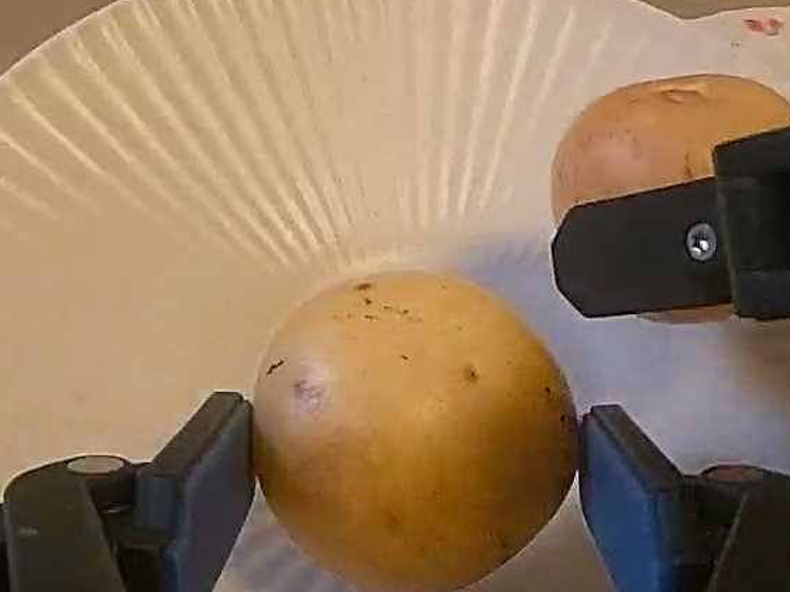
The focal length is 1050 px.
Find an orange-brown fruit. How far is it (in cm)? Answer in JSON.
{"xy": [665, 134], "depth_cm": 16.9}
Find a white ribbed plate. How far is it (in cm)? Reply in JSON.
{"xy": [110, 176], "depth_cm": 21.4}
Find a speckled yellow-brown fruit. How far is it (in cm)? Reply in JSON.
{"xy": [412, 427], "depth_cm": 13.7}
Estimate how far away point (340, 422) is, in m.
0.138
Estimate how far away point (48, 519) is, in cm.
9.1
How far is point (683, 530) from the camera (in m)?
0.102
